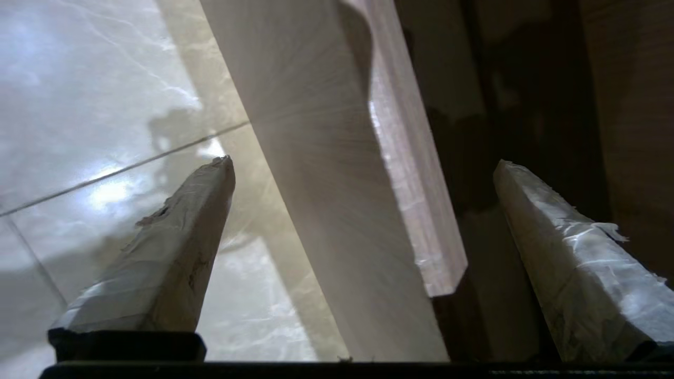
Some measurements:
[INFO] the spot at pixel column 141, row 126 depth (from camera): 43.6 cm
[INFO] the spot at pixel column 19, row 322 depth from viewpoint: 43.3 cm
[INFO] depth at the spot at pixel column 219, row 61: 45.0 cm
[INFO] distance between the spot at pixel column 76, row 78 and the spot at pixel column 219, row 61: 16.8 cm
